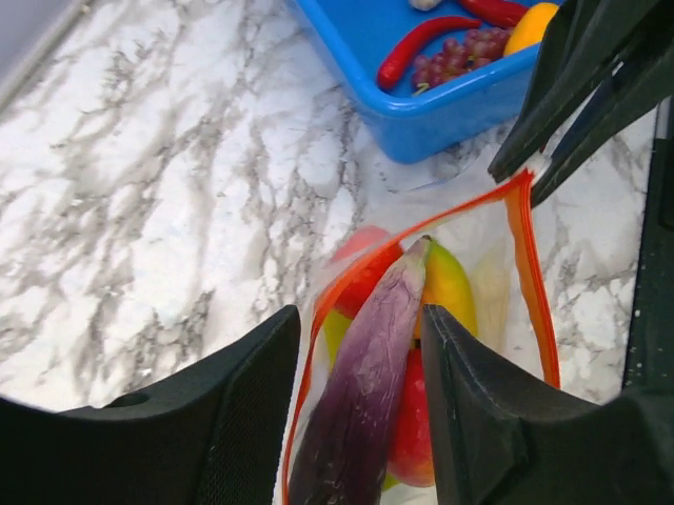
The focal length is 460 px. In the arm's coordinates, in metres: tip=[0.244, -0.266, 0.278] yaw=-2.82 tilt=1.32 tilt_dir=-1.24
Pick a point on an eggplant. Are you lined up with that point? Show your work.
Eggplant: at (374, 368)
Going straight down, the gripper lands at: (368, 352)
Offset right in the image ≈ 0.003 m
Offset up in the image ≈ -0.007 m
Image right, in the arm's axes = (cos(yaw), sin(yaw)) = (cos(-2.82), sin(-2.82)) = (-0.949, -0.316)
Image up, in the arm's axes = (-sin(yaw), cos(yaw)) = (0.316, -0.949)
Move = offset right × image right + offset up × image up = 0.003 × (-0.949, -0.316) + (-0.007) × (0.316, -0.949) = (-0.005, 0.006) m
Target = tip + move = (0.244, -0.266) + (-0.005, 0.006) = (0.239, -0.260) m
Distance to move = √((-0.005)² + 0.006²) = 0.008 m
Lined up (within 0.02 m)? 0.008 < 0.02, so yes
